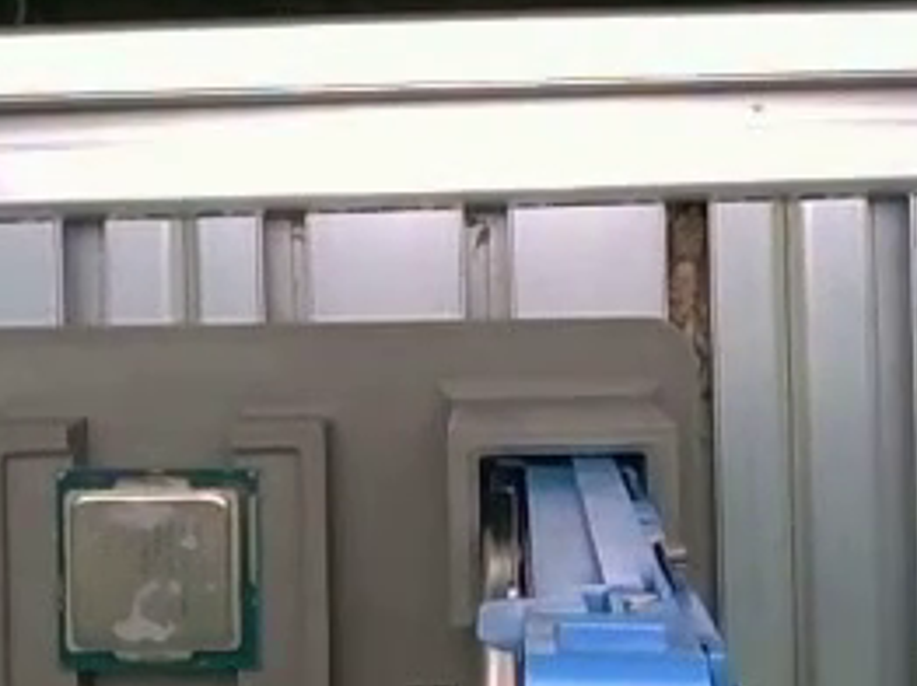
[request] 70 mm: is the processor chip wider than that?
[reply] Nope
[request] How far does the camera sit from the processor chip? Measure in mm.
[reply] Approximately 254 mm
